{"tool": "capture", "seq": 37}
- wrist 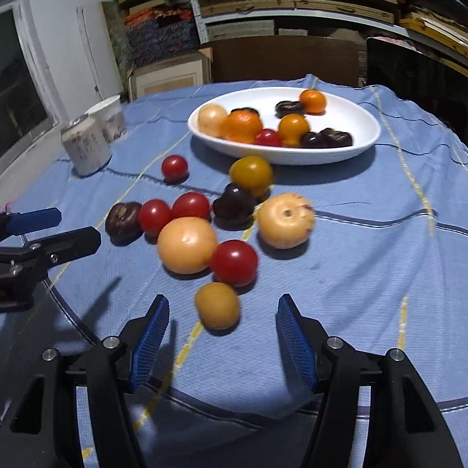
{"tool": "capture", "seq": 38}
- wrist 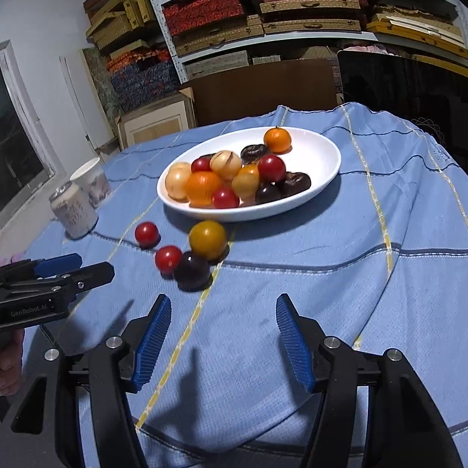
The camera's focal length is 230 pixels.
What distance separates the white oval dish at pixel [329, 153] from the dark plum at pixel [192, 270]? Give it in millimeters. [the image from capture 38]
Estimated: 237 mm.

